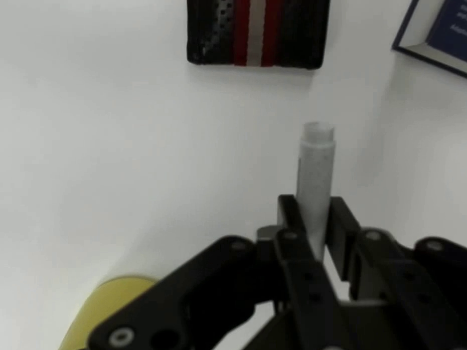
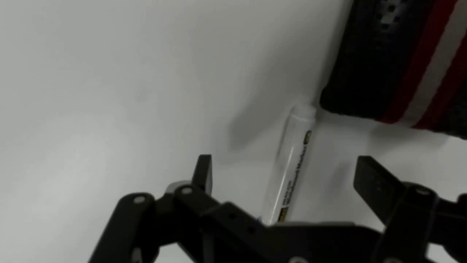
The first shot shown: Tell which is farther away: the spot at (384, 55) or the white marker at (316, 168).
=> spot at (384, 55)
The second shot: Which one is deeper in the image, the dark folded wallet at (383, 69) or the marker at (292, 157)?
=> marker
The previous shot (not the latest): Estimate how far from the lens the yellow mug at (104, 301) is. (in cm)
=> 27.7
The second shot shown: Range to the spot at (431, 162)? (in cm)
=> 17.8
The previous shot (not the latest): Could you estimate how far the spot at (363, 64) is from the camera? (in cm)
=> 26.3
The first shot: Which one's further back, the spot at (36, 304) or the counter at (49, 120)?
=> spot at (36, 304)
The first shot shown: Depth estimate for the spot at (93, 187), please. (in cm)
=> 28.2
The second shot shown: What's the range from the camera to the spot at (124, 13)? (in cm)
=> 14.7
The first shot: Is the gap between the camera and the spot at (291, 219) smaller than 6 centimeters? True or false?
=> false
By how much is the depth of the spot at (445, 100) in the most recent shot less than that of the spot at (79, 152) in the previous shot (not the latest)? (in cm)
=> 14.0
